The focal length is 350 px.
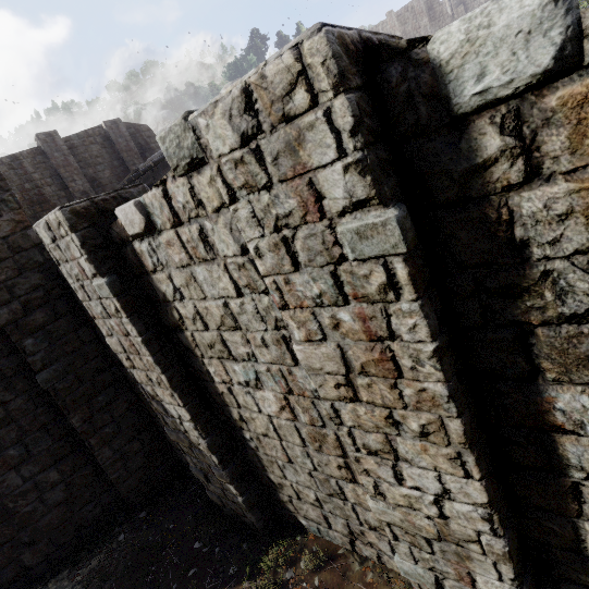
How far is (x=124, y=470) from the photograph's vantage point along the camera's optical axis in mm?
8156

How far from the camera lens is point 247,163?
2.47m

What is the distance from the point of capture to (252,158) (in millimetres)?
2426

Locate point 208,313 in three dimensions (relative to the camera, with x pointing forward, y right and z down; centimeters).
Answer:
(453, -110, 23)

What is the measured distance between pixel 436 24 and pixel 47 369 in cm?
6826

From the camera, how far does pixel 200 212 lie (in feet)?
11.9

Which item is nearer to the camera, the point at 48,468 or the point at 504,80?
the point at 504,80

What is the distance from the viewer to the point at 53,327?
23.6 ft

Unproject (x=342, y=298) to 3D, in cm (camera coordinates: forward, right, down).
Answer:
(260, 36, 3)

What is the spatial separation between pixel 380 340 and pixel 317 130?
152 centimetres

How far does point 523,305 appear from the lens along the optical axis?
2280 millimetres

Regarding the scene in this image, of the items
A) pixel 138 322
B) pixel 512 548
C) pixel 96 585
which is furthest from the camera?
pixel 96 585

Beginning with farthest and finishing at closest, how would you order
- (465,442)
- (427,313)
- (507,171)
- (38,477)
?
(38,477)
(465,442)
(427,313)
(507,171)

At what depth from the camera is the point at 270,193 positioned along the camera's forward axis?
8.16 ft

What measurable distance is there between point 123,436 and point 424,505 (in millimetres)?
7071

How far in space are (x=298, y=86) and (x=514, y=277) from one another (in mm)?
1798

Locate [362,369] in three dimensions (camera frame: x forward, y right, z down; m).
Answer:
(2.86, 0.56, 0.61)

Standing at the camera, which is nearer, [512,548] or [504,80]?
[504,80]

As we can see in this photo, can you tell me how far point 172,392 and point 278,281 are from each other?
3525 millimetres

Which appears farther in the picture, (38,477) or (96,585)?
(38,477)

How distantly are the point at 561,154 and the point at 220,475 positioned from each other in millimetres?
6317

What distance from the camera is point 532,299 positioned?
2229 millimetres

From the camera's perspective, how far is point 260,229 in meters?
2.72
